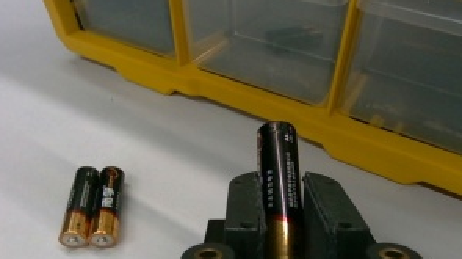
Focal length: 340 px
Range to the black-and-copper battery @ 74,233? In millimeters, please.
169 millimeters

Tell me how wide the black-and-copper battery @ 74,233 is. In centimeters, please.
1.3 centimeters

